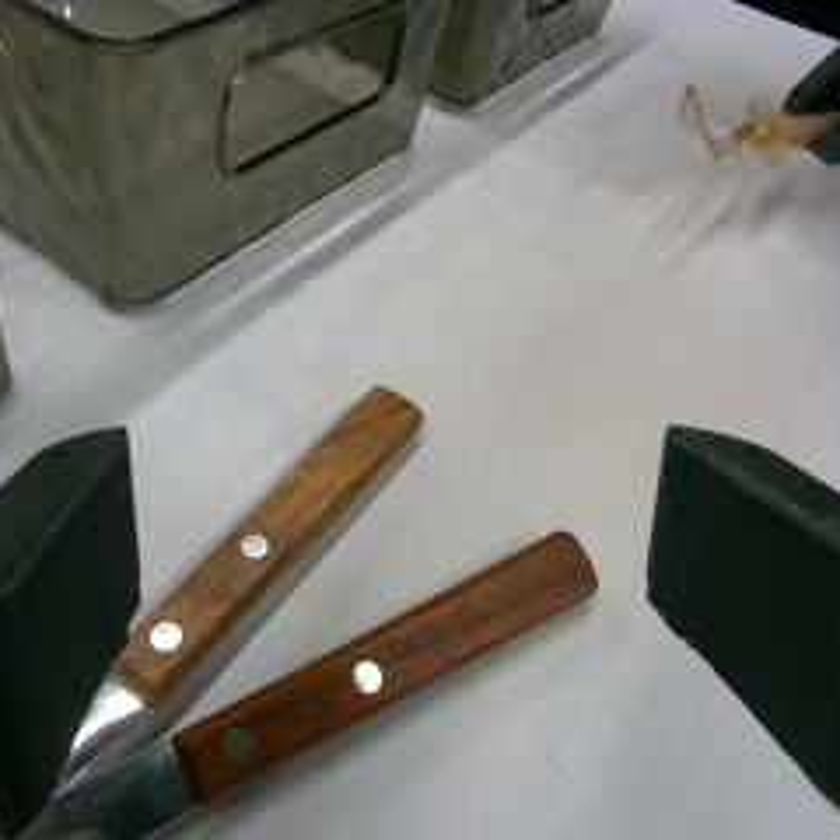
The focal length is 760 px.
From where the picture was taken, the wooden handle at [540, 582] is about 0.167 meters away.
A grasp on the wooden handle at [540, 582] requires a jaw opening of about 0.014 meters.
